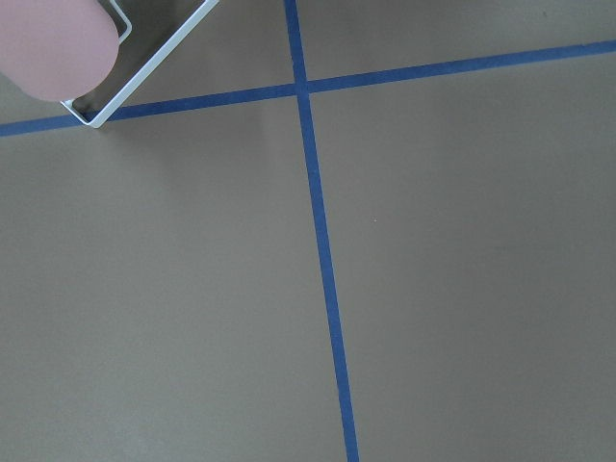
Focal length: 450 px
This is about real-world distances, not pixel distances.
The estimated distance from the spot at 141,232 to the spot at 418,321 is 9.4 inches.
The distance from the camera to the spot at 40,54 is 10.2 inches.
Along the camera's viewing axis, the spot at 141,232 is 14.4 inches out.
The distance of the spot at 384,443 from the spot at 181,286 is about 8.5 inches.
